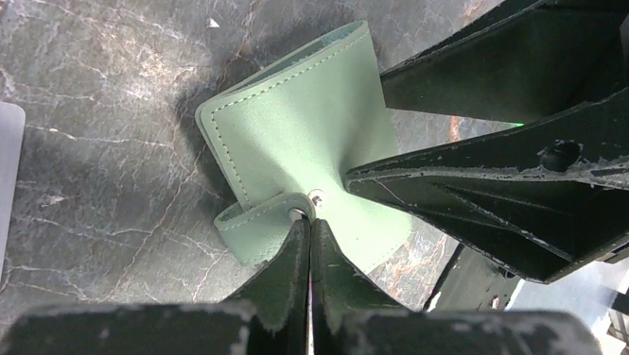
Going by depth from the camera, is the surface at (235, 30) the nearer one relative to the surface at (381, 100)? Yes or no? Yes.
Work out whether the surface at (131, 248) or the surface at (431, 277) is the more distant one. Seen from the camera, of the surface at (131, 248) and the surface at (431, 277) the further one is the surface at (431, 277).
Can you tell how far the surface at (47, 230) is from the camera? The depth of the surface at (47, 230) is 11.9 centimeters.
What distance is the surface at (577, 91) from the camera at? The estimated depth of the surface at (577, 91) from the camera is 15.3 centimeters.
I need to know: is the surface at (536, 265) over 6 centimeters from the camera? Yes or no? Yes.
Taking depth into account, what's the distance between the surface at (47, 230) and the surface at (131, 248)? As the crow flies, the surface at (47, 230) to the surface at (131, 248) is 2.5 centimeters.
